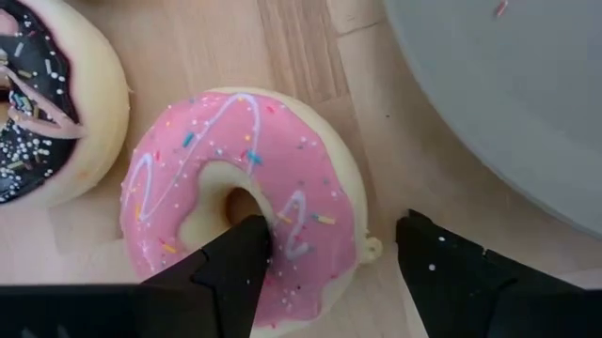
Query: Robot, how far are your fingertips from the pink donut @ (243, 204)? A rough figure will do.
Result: 0.03 metres
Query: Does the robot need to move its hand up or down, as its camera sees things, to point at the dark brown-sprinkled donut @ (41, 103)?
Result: up
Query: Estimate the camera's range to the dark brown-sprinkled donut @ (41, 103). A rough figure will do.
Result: 0.09 metres
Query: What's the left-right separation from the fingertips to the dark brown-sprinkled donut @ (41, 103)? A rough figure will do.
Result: left 0.09 metres
